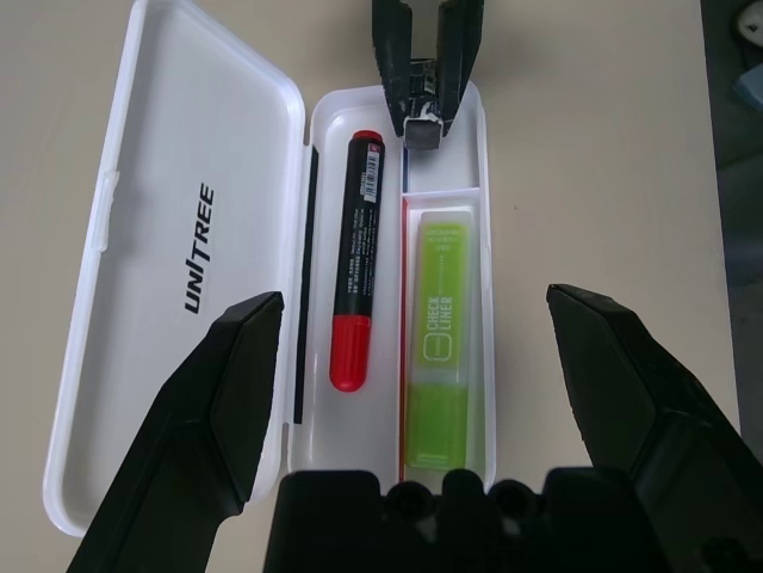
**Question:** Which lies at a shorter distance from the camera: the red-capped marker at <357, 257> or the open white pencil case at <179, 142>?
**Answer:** The open white pencil case, it seems.

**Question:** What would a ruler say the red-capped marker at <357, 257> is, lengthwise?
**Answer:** I'd guess 126 millimetres.

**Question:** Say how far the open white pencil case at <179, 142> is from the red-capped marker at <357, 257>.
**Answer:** That's roughly 87 millimetres.

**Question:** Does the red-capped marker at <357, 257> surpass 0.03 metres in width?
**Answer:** No.

